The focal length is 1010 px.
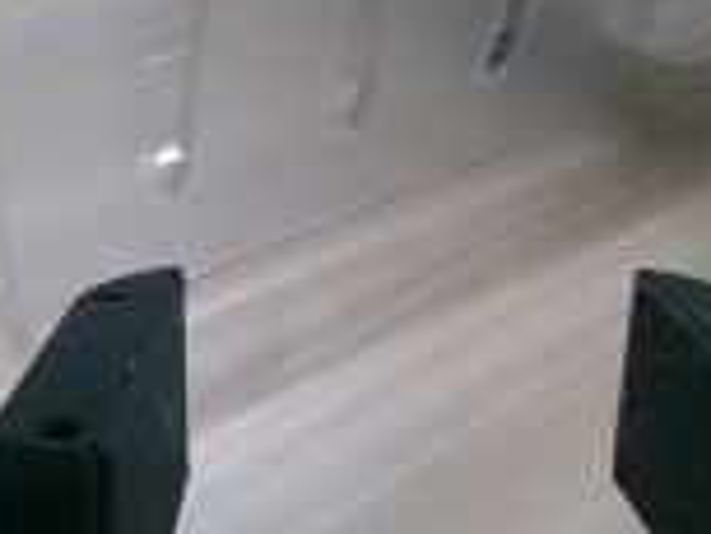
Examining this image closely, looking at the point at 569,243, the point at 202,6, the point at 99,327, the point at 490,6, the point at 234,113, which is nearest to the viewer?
the point at 99,327

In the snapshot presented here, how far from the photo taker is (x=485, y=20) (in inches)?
7.87

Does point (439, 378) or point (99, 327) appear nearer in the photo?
point (99, 327)

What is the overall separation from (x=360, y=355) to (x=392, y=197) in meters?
0.043

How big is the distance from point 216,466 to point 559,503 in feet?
0.210

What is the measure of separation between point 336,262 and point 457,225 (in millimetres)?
31

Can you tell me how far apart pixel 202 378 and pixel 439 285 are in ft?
0.183

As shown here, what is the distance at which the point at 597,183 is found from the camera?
0.245 m

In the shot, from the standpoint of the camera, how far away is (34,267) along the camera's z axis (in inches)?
6.86

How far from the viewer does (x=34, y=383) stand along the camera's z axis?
0.085 metres

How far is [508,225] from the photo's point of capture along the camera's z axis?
9.13 inches

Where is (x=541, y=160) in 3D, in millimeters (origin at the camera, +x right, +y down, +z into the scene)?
(45, -25, 247)

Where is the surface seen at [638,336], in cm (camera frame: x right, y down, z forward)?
(3.1, 0.8, 11.0)

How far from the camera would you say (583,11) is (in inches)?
8.53

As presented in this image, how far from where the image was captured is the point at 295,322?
0.670 ft

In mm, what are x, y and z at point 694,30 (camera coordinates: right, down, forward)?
(67, -47, 206)

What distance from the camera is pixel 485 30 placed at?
0.202m

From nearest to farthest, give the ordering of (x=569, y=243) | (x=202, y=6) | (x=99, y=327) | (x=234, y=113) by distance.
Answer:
(x=99, y=327)
(x=202, y=6)
(x=234, y=113)
(x=569, y=243)

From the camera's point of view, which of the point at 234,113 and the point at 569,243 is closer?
the point at 234,113

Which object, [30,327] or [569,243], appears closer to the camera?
[30,327]

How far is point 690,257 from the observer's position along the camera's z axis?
23.4 cm

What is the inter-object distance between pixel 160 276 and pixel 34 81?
0.051 metres
